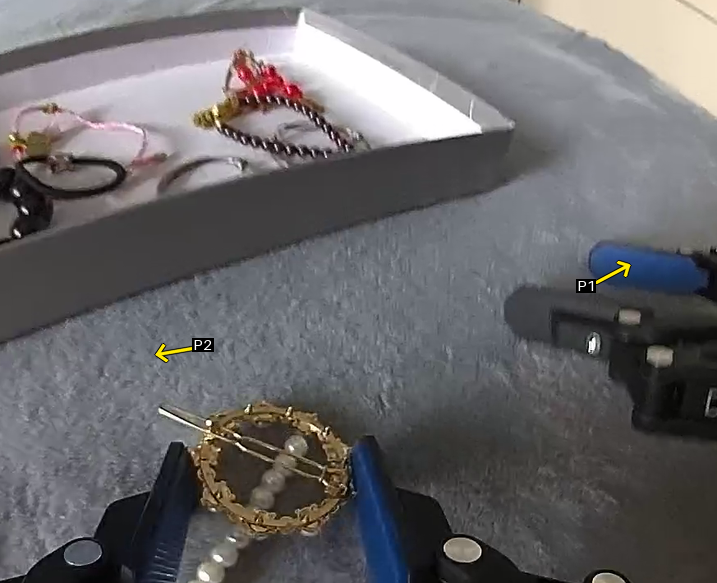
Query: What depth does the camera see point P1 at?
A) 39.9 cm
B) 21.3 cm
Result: B
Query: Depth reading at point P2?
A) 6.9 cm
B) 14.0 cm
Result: B
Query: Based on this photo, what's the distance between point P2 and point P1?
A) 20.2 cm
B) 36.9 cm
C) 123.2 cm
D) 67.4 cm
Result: A
